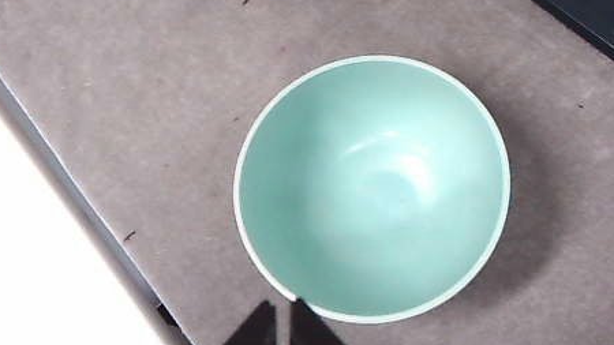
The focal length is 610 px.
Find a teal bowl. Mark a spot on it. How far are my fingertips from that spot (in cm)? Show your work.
Where the fingertips would meet: at (284, 320), depth ≈ 12.3 cm
Teal bowl: at (373, 184), depth ≈ 32.3 cm
Forward = object depth − fingertip depth = 32.3 − 12.3 = 20.0 cm
Right of the fingertips ≈ 4.8 cm
Down from the fingertips ≈ -2.3 cm
Distance = √(forward² + right² + down²) = √(20.0² + 4.8² + (-2.3)²) = 20.7 cm
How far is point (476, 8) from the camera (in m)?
0.333
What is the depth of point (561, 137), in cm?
30.2
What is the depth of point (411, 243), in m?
0.307
